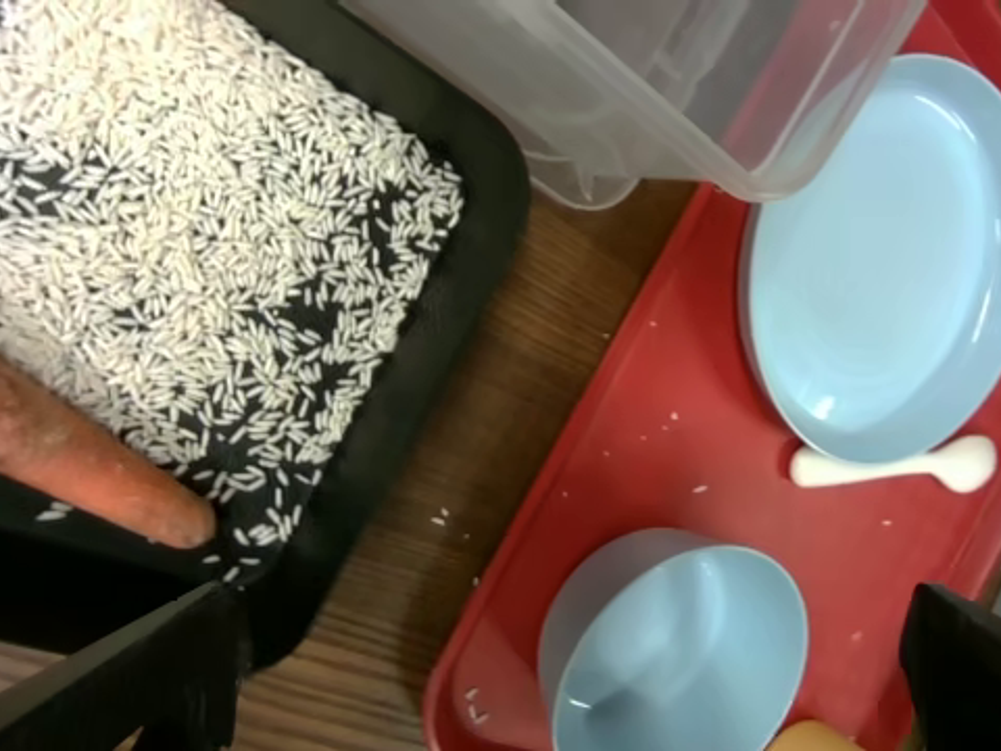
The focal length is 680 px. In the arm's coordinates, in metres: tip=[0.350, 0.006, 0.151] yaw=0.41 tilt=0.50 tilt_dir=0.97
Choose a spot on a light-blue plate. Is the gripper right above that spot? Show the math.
Light-blue plate: at (895, 253)
Spot straight below the gripper: (391, 395)
Error right in the image ≈ 0.241 m
Error up in the image ≈ 0.047 m
Image right, in the arm's axes = (cos(yaw), sin(yaw)) = (cos(0.41), sin(0.41)) = (0.917, 0.399)
Image up, in the arm's axes = (-sin(yaw), cos(yaw)) = (-0.399, 0.917)
Move = error right × image right + error up × image up = 0.241 × (0.917, 0.399) + 0.047 × (-0.399, 0.917) = (0.202, 0.139) m
New position = tip + move = (0.350, 0.006) + (0.202, 0.139) = (0.552, 0.145) m
Distance to move = √(0.202² + 0.139²) = 0.245 m
Lined up (within 0.02 m)? 0.245 ≥ 0.02, so no
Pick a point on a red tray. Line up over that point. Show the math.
Red tray: at (676, 428)
Spot straight below the gripper: (391, 395)
Error right in the image ≈ 0.121 m
Error up in the image ≈ -0.028 m
Image right, in the arm's axes = (cos(yaw), sin(yaw)) = (cos(0.41), sin(0.41)) = (0.917, 0.399)
Image up, in the arm's axes = (-sin(yaw), cos(yaw)) = (-0.399, 0.917)
Move = error right × image right + error up × image up = 0.121 × (0.917, 0.399) + (-0.028) × (-0.399, 0.917) = (0.122, 0.023) m
New position = tip + move = (0.350, 0.006) + (0.122, 0.023) = (0.472, 0.029) m
Distance to move = √(0.122² + 0.023²) = 0.124 m
Lined up before moving (within 0.02 m)? 0.124 ≥ 0.02, so no
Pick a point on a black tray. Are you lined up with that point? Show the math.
Black tray: at (38, 585)
Spot straight below the gripper: (391, 395)
Error right in the image ≈ -0.105 m
Error up in the image ≈ -0.049 m
Image right, in the arm's axes = (cos(yaw), sin(yaw)) = (cos(0.41), sin(0.41)) = (0.917, 0.399)
Image up, in the arm's axes = (-sin(yaw), cos(yaw)) = (-0.399, 0.917)
Move = error right × image right + error up × image up = -0.105 × (0.917, 0.399) + (-0.049) × (-0.399, 0.917) = (-0.077, -0.087) m
New position = tip + move = (0.350, 0.006) + (-0.077, -0.087) = (0.273, -0.081) m
Distance to move = √((-0.077)² + (-0.087)²) = 0.116 m
Lined up (within 0.02 m)? 0.116 ≥ 0.02, so no
